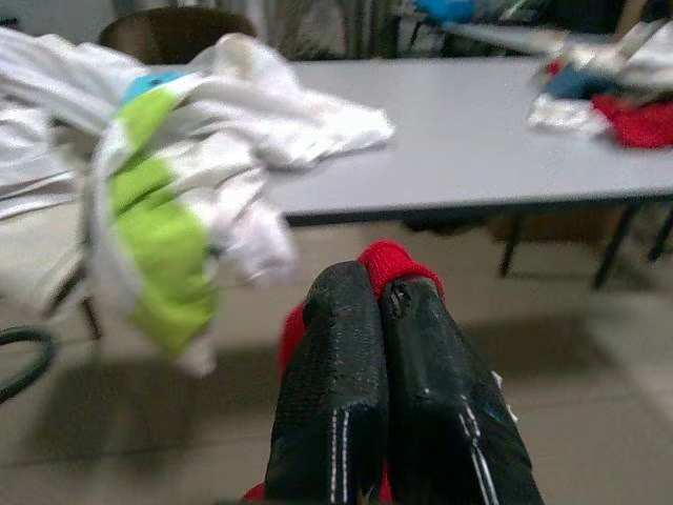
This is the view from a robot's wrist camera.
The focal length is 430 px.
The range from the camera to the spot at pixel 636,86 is 0.56 m.
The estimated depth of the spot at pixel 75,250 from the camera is 0.29 m.
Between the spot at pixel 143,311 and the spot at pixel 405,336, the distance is 0.26 m.
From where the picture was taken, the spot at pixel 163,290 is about 0.29 m away.
